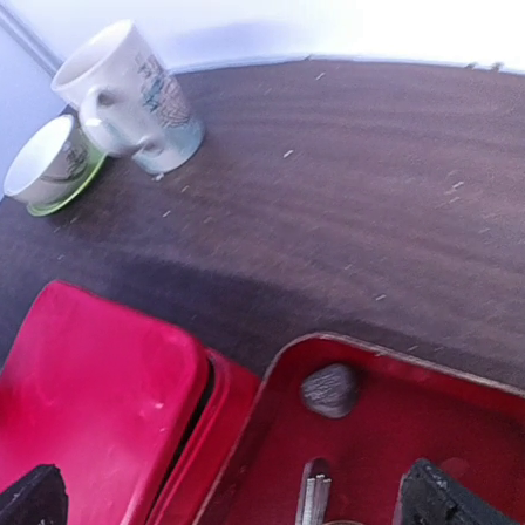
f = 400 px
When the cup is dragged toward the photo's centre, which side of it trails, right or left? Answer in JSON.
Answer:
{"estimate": "left"}
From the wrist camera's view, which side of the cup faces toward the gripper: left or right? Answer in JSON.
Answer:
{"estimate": "right"}
